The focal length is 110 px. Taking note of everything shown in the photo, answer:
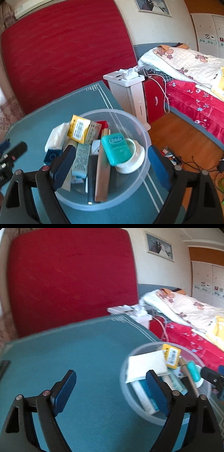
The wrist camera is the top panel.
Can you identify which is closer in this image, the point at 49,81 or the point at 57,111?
the point at 57,111

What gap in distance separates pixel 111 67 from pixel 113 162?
4.389 ft

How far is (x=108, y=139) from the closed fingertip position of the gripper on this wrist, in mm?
36

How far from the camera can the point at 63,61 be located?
1.047 m

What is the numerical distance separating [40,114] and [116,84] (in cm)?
73.3

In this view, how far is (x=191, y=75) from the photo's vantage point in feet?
2.751

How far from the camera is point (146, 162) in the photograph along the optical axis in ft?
0.459

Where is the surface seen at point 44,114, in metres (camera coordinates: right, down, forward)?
(-0.349, 0.007, 0.469)

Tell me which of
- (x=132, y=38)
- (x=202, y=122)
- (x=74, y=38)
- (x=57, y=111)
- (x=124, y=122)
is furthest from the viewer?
(x=132, y=38)

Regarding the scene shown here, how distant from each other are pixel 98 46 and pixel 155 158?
1.394 metres

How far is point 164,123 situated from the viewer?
112.5 cm

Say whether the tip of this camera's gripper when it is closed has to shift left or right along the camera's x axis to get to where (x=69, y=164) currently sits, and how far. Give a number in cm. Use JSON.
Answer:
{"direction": "left", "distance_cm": 4.0}

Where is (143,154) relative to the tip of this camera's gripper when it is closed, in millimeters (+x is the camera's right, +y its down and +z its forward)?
(52, 24, 32)

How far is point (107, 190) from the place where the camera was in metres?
0.124

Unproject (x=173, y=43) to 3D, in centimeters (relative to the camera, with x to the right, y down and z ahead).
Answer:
(137.7, -158.7, 174.0)

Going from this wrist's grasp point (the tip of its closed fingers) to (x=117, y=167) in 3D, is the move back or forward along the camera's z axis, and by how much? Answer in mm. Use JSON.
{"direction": "forward", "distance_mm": 34}

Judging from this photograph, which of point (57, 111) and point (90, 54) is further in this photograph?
point (90, 54)

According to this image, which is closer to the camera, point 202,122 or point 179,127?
point 202,122

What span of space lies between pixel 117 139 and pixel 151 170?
0.085 m

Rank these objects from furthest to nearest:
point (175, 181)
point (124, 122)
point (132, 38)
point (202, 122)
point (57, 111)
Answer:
point (132, 38) → point (202, 122) → point (57, 111) → point (124, 122) → point (175, 181)

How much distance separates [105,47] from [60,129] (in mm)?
1332

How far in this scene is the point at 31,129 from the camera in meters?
0.390

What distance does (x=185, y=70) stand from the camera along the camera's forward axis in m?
0.909

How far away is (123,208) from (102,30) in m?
1.569

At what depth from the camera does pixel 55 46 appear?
93.7cm

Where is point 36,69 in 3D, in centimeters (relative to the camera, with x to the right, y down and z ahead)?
(-87.4, -51.5, 93.3)

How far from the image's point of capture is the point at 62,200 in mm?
113
